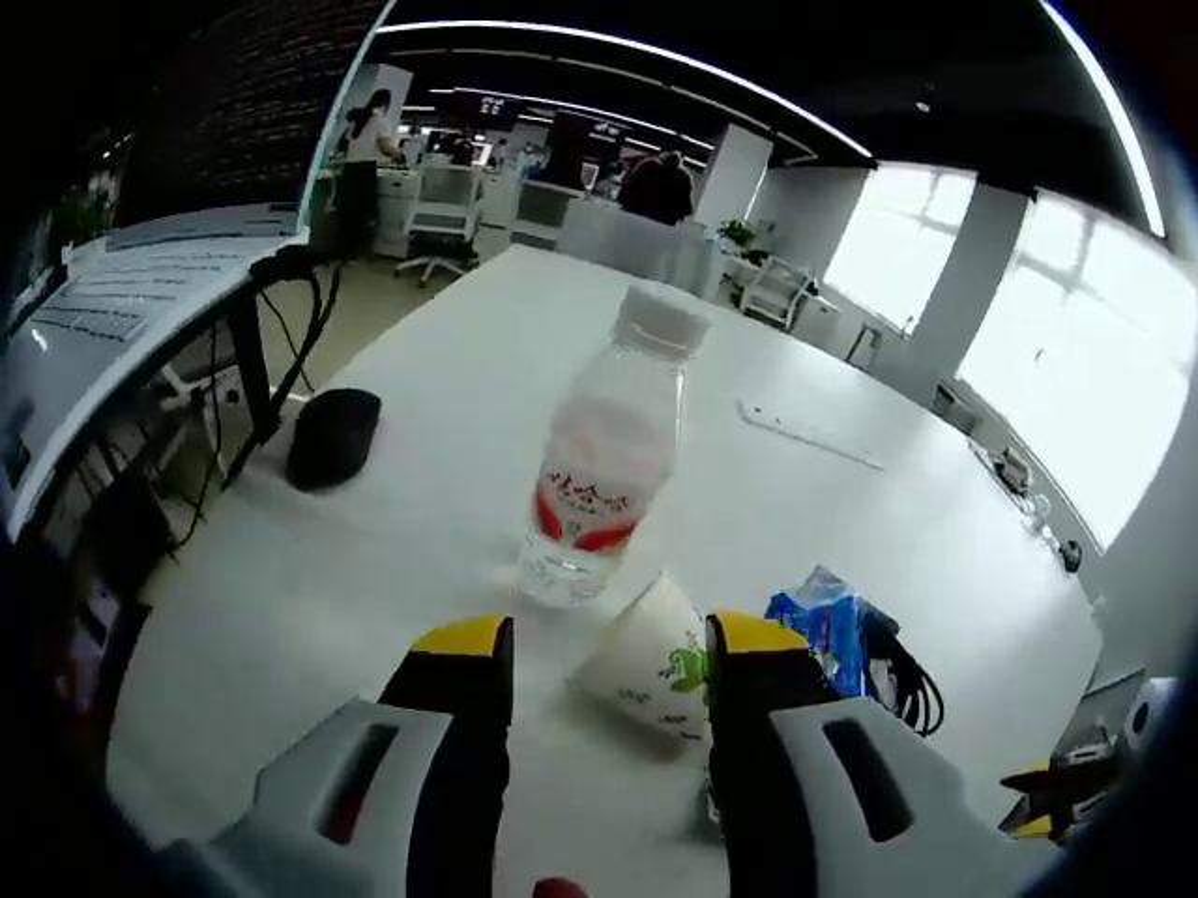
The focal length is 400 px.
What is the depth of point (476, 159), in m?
2.45
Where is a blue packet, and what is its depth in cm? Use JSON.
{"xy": [820, 608], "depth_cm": 21.7}
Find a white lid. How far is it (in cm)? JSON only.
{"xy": [656, 326], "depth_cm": 12.3}
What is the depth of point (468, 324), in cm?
45.5
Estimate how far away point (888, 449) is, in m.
0.60
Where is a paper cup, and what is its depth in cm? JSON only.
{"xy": [646, 665], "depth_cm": 14.2}
